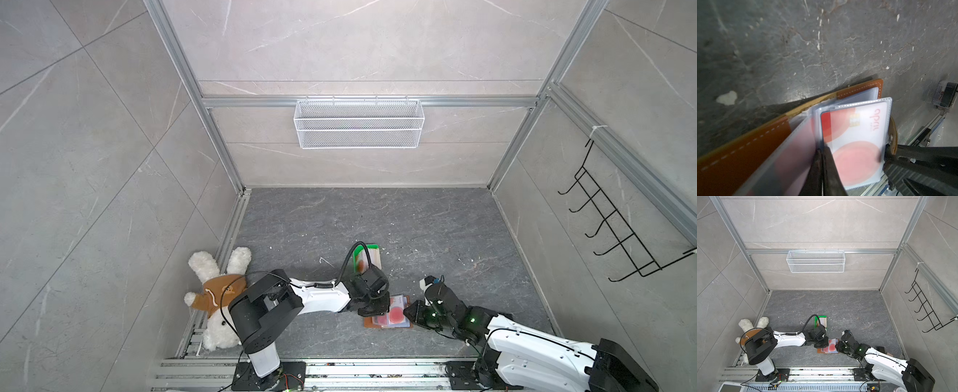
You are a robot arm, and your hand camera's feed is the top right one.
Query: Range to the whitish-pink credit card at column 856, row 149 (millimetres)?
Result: About 102 millimetres.
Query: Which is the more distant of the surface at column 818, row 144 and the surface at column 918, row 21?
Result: The surface at column 918, row 21.
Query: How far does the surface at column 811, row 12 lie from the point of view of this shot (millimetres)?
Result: About 64 millimetres.
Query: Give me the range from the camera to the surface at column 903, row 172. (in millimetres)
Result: About 99 millimetres.
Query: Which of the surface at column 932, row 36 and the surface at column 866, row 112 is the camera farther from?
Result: The surface at column 932, row 36.
